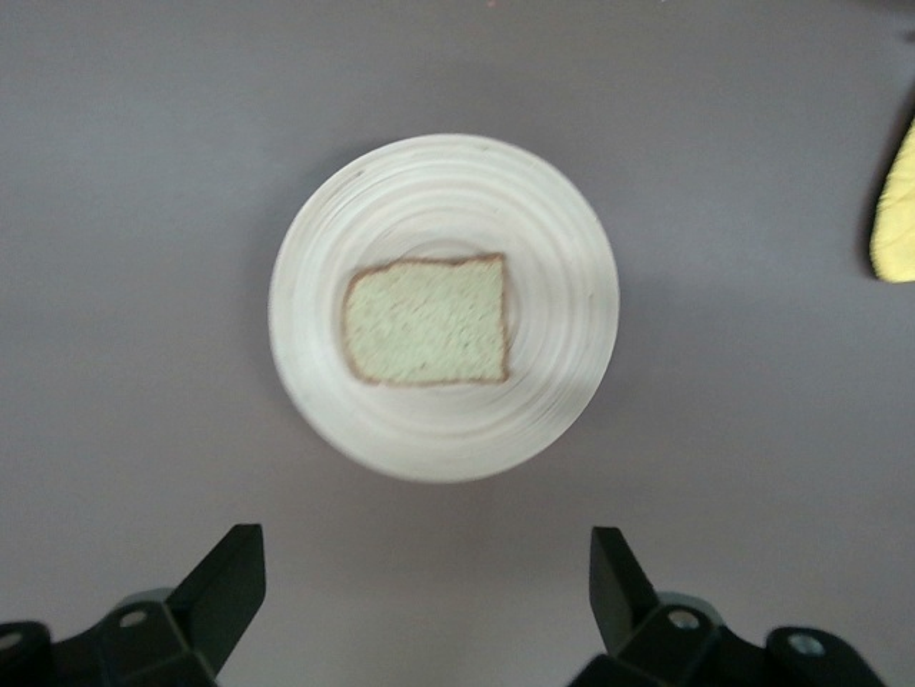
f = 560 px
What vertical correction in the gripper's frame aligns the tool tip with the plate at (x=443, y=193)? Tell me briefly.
Shift 166 millimetres up.
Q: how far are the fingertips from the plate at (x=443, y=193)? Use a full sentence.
The Euclidean distance from the gripper fingertips to the plate at (x=443, y=193) is 361 millimetres.
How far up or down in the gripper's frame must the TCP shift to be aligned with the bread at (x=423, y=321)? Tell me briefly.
It's 59 millimetres up.
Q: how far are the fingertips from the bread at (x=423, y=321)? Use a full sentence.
The Euclidean distance from the gripper fingertips to the bread at (x=423, y=321) is 330 millimetres.
